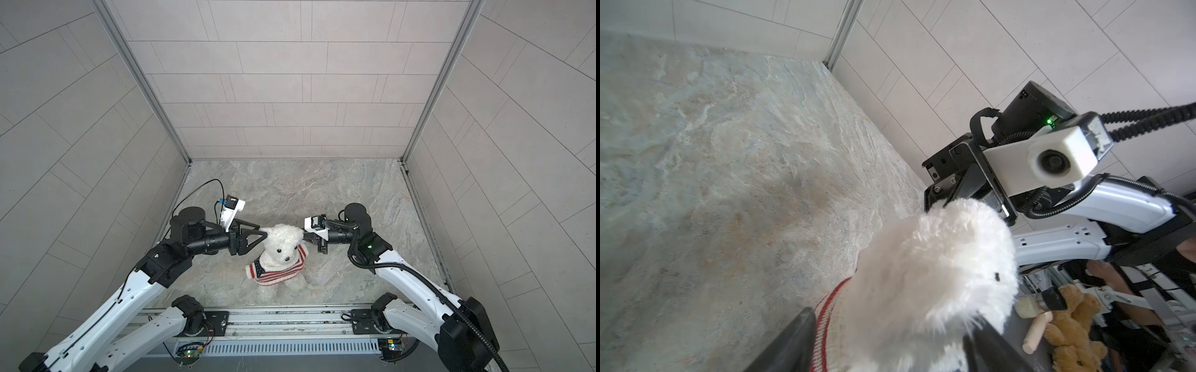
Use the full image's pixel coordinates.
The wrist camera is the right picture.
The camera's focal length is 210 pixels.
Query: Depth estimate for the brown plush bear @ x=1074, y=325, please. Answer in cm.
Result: 66.7 cm
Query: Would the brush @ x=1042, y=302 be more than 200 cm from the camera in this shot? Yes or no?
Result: no
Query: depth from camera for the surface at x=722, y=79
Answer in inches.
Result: 18.2 in
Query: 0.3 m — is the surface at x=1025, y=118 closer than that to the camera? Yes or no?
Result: yes
